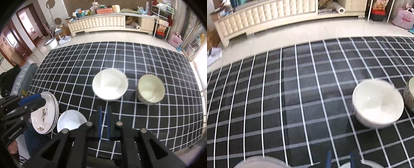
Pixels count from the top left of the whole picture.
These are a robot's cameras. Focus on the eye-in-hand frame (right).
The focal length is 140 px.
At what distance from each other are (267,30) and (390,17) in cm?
152.9

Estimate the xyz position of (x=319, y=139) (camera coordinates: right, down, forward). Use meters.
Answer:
(0.016, 0.114, 0.279)

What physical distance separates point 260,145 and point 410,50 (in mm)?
610

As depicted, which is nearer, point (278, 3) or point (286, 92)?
point (286, 92)

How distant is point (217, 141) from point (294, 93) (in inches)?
9.72

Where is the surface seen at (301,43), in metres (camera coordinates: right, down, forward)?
(-0.037, -0.147, 0.512)

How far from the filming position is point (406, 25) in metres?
1.45

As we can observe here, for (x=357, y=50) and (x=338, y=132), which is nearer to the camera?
(x=338, y=132)

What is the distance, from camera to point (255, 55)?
503 millimetres

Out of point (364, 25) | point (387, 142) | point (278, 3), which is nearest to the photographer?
point (387, 142)

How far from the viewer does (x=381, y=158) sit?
0.768ft

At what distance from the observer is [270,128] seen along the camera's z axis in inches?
12.10

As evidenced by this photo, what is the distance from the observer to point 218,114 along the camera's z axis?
0.35m

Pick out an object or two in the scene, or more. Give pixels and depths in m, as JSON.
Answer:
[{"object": "cream cabinet", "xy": [291, 14], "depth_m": 1.457}, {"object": "white grid", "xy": [291, 103], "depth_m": 0.346}, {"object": "white deep bowl", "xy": [378, 104], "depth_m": 0.310}]

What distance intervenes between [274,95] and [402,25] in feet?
6.07

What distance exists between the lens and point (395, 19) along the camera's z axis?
1507mm

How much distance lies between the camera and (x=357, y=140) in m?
0.27

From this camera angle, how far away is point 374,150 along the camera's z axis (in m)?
0.25
